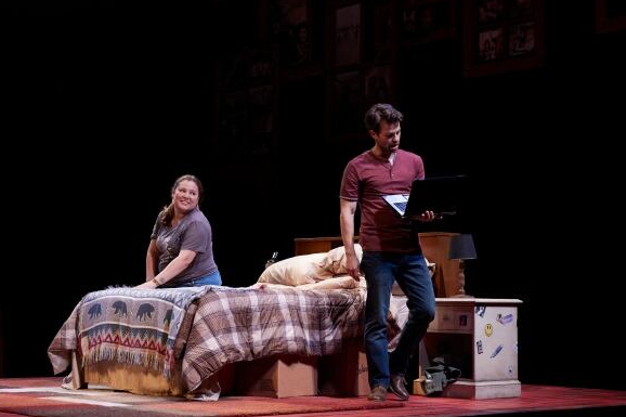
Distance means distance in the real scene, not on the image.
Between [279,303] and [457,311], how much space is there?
1.09m

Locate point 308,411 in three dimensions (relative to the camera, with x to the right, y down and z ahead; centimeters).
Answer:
(-2, 92, 473)

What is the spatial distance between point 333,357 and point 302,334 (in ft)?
1.18

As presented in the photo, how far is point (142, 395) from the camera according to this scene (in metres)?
5.41

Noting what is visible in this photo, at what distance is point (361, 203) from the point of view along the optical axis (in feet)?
17.4

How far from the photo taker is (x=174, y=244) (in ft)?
18.7

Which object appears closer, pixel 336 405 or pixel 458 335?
pixel 336 405

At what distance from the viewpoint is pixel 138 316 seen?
538cm

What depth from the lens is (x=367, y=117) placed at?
5.19 m

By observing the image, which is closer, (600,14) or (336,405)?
(336,405)

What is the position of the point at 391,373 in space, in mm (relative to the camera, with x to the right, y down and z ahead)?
(396, 832, 5302)

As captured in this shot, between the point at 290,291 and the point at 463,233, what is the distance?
122 centimetres

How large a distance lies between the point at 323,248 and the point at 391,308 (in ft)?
4.23

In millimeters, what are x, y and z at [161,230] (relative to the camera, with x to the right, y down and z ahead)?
(-855, 123, 5873)

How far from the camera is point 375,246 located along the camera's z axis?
511cm

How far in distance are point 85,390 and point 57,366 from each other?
228 mm

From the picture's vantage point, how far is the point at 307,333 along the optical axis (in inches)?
213

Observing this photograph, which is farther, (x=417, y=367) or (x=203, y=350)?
(x=417, y=367)

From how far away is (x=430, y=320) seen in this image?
5189mm

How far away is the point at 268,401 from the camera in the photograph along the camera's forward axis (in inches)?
204

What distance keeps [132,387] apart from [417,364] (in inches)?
64.7
